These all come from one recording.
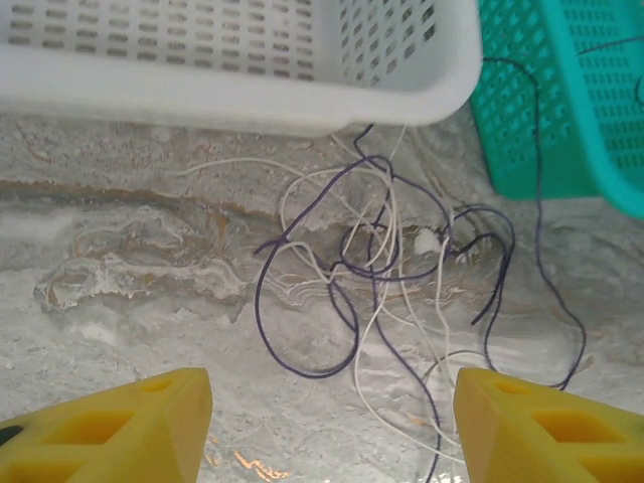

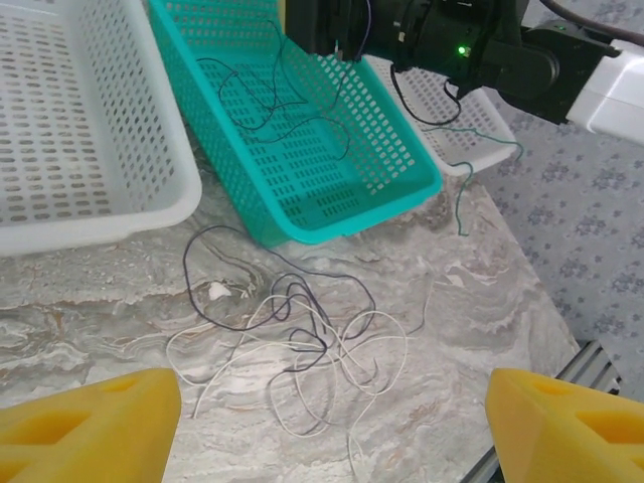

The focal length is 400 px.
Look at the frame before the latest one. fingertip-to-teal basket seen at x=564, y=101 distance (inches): 6.8
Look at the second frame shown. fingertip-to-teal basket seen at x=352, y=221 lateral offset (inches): right 0.8
